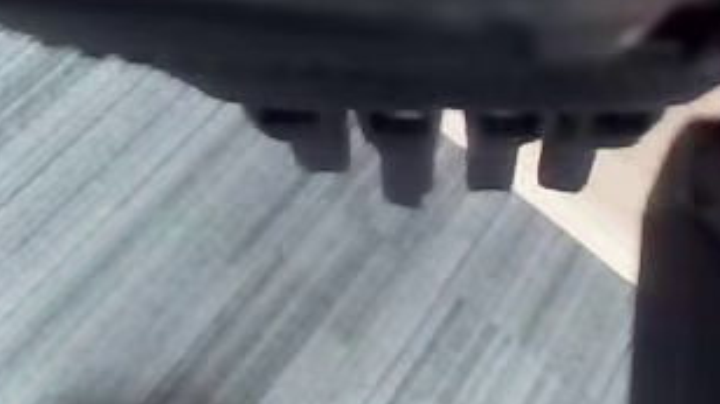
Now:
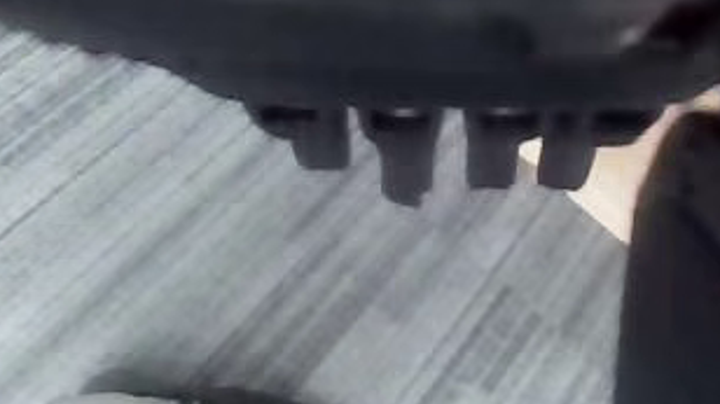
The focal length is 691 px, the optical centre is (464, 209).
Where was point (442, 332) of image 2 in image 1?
[396, 350]
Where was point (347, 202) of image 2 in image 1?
[291, 218]
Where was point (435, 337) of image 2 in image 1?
[388, 355]
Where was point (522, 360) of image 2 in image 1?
[478, 373]
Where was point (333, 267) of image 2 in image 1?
[278, 289]
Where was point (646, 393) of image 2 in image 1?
on the gripper
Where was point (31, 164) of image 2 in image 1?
out of view
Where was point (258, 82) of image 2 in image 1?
on the gripper
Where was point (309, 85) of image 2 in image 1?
on the gripper
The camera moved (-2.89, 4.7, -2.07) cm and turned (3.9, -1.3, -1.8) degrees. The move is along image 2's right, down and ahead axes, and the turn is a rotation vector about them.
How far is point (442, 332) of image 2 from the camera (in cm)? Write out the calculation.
Same point in image 1: (396, 350)
Lens distortion: small
Without the rotation = (396, 350) rotated by (-3.9, 1.3, 1.8) degrees = (406, 397)
Shift in y = 397 - 332 = 65 px
Pixels from centre = 397 - 209 = 188 px
Depth = (focal length · move down - pixels from centre · move ahead) / shift = (691 · 4.7 - 188 · (-2.07)) / 65 = (3247.7 - (-389.16)) / 65 = 3636.86 / 65 = 56.0 cm
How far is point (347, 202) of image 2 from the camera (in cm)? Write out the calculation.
Same point in image 1: (291, 218)
Lens distortion: small
Without the rotation = (291, 218) rotated by (-3.9, 1.3, 1.8) degrees = (306, 260)
Shift in y = 260 - 202 = 58 px
Pixels from centre = 260 - 209 = 51 px
Depth = (focal length · move down - pixels from centre · move ahead) / shift = (691 · 4.7 - 51 · (-2.07)) / 58 = (3247.7 - (-105.57)) / 58 = 3353.27 / 58 = 57.8 cm
